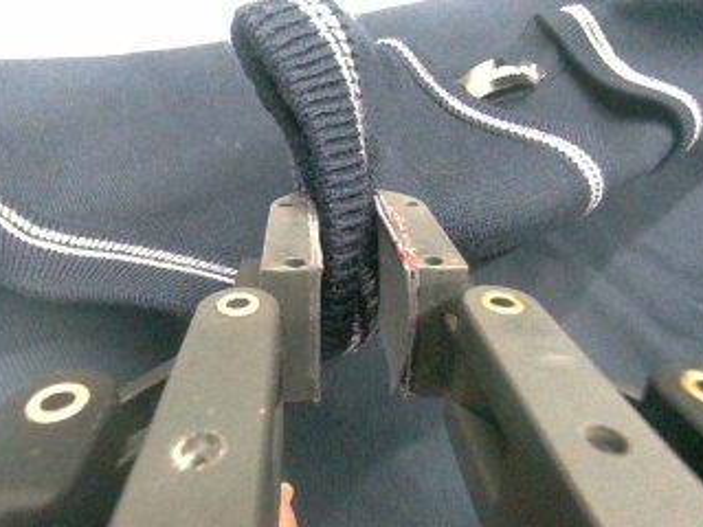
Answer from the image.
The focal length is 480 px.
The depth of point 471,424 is 3 in.
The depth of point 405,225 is 4 in.
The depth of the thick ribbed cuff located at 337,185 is 4 in.
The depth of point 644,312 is 9 in.
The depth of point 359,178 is 4 in.
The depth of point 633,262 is 9 in.
